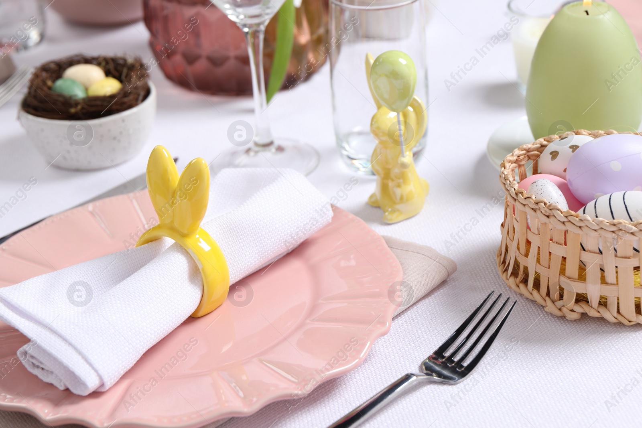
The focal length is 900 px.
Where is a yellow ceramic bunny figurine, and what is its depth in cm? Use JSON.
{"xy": [393, 140], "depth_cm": 64.3}
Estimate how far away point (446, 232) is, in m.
0.647
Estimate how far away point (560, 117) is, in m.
0.657
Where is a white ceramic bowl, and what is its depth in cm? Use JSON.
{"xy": [92, 136], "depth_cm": 72.2}
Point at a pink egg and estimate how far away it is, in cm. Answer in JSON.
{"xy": [560, 185], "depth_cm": 58.1}
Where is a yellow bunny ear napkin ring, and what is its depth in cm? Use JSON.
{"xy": [186, 221], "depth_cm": 54.4}
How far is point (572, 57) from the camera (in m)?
0.644
